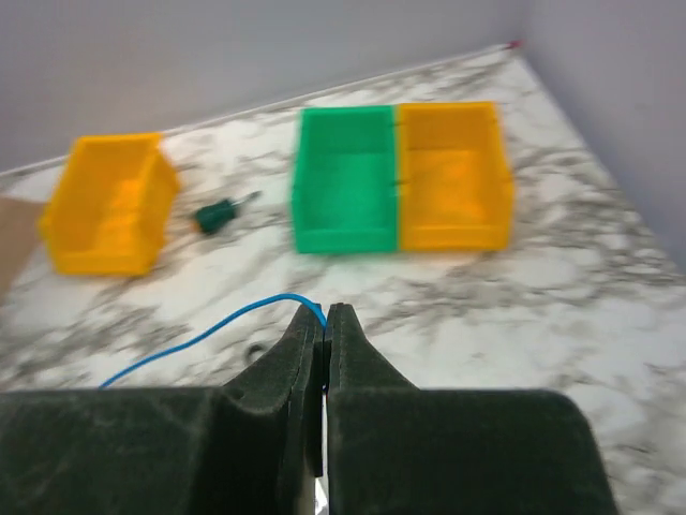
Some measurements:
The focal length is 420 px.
Which is farther from the spot the photo was taken from, the point at (619, 323) or the point at (77, 214)? Return JSON. Answer: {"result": "point at (77, 214)"}
How far is the point at (158, 300) from where the picture was taken? [centimetres] Return JSON. Answer: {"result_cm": 51.4}
How far is the point at (586, 91) from me, looking through this camera? [centimetres] Return JSON. Answer: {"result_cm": 57.0}
Compute the depth of the point at (430, 280) in camera coordinates. [centimetres] Return JSON. Answer: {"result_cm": 49.2}
Judging from the image, how far is the point at (188, 44) from the point at (77, 214)? [centimetres] Return JSON. Answer: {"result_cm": 26.7}
How far from the camera would you say the point at (416, 314) is? [centimetres] Return JSON. Answer: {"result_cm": 47.4}
